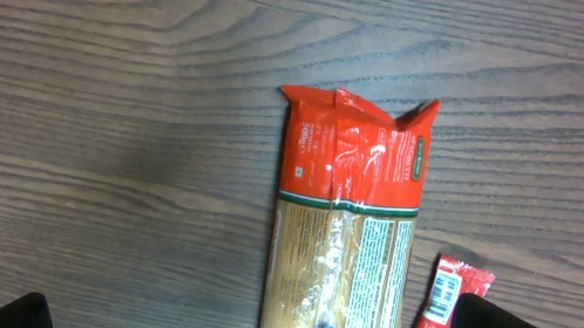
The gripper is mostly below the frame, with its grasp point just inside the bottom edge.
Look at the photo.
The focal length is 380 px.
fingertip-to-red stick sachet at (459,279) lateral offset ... right by 0.14 metres
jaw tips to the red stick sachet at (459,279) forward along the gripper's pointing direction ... 0.12 metres
